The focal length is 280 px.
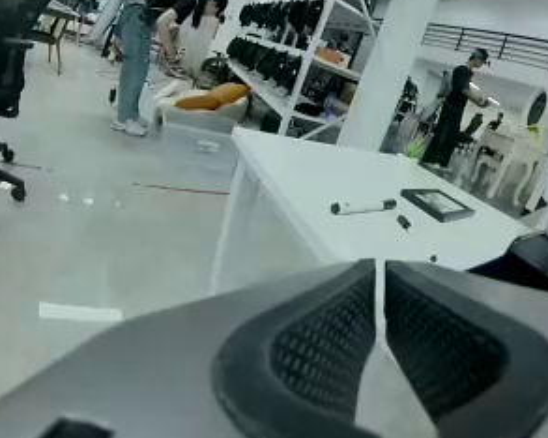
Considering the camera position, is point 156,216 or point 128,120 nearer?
point 156,216

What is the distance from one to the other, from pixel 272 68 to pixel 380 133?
968 millimetres

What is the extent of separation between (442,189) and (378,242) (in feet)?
1.379

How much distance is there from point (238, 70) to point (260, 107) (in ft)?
1.549

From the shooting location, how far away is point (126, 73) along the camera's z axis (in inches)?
84.13

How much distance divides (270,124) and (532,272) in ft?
9.208

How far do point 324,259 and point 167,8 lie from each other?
233.7 centimetres

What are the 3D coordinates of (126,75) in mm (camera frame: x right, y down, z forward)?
(-1269, -1040, 2146)

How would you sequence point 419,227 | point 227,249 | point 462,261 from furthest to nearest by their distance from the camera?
point 227,249, point 419,227, point 462,261

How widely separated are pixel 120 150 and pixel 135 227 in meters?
0.866

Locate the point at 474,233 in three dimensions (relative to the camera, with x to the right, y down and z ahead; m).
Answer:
(0.361, 0.049, 0.453)

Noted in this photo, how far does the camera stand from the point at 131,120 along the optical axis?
7.794 ft

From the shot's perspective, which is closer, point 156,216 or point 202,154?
point 156,216

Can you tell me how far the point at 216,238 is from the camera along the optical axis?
163.7 cm

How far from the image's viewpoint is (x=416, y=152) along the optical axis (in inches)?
30.15

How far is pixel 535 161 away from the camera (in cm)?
233.2

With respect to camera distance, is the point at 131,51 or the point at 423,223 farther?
the point at 131,51

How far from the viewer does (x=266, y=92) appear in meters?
2.150

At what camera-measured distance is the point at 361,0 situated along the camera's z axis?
4.852ft

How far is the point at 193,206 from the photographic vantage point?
180.6cm

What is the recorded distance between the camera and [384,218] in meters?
0.433

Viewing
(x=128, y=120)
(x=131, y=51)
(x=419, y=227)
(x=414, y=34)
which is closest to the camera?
(x=419, y=227)

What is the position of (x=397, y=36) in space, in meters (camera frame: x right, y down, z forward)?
(0.791, -1.235, 1.525)
